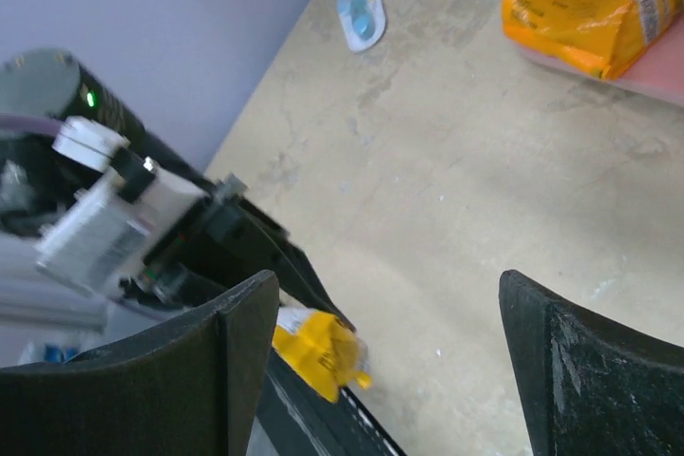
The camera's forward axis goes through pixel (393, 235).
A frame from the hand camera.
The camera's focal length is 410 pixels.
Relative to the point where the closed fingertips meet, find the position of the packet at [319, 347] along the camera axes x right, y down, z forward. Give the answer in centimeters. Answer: (-3.4, 4.0, 5.2)
